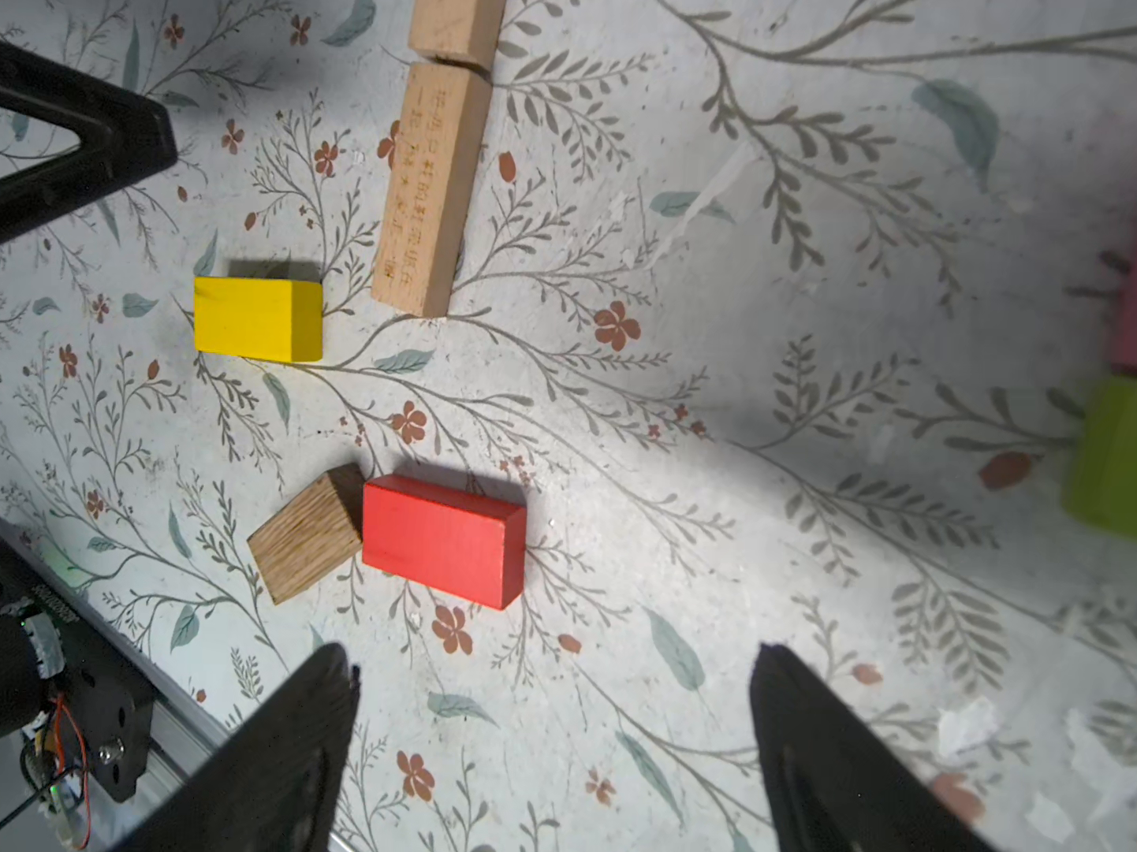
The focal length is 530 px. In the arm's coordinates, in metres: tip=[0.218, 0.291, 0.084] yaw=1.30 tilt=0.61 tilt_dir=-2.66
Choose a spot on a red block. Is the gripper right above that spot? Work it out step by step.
Red block: at (441, 535)
Spot straight below the gripper: (665, 541)
Gap right in the image ~ -0.072 m
Gap up in the image ~ -0.005 m
Image right, in the arm's axes = (cos(yaw), sin(yaw)) = (cos(1.30), sin(1.30)) = (0.267, 0.964)
Image up, in the arm's axes = (-sin(yaw), cos(yaw)) = (-0.964, 0.267)
Move = gap right * image right + gap up * image up = -0.072 * (0.267, 0.964) + (-0.005) * (-0.964, 0.267) = (-0.014, -0.071) m
Goal = tip + move = (0.218, 0.291) + (-0.014, -0.071) = (0.204, 0.220) m
Length of the move = sqrt((-0.014)**2 + (-0.071)**2) = 0.072 m
Lined up (within 0.02 m)? 0.072 >= 0.02, so no
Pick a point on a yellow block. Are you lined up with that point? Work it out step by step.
Yellow block: at (258, 318)
Spot straight below the gripper: (665, 541)
Gap right in the image ~ -0.160 m
Gap up in the image ~ 0.065 m
Image right, in the arm's axes = (cos(yaw), sin(yaw)) = (cos(1.30), sin(1.30)) = (0.267, 0.964)
Image up, in the arm's axes = (-sin(yaw), cos(yaw)) = (-0.964, 0.267)
Move = gap right * image right + gap up * image up = -0.160 * (0.267, 0.964) + 0.065 * (-0.964, 0.267) = (-0.105, -0.137) m
Goal = tip + move = (0.218, 0.291) + (-0.105, -0.137) = (0.113, 0.154) m
Length of the move = sqrt((-0.105)**2 + (-0.137)**2) = 0.173 m
Lined up (within 0.02 m)? 0.173 >= 0.02, so no
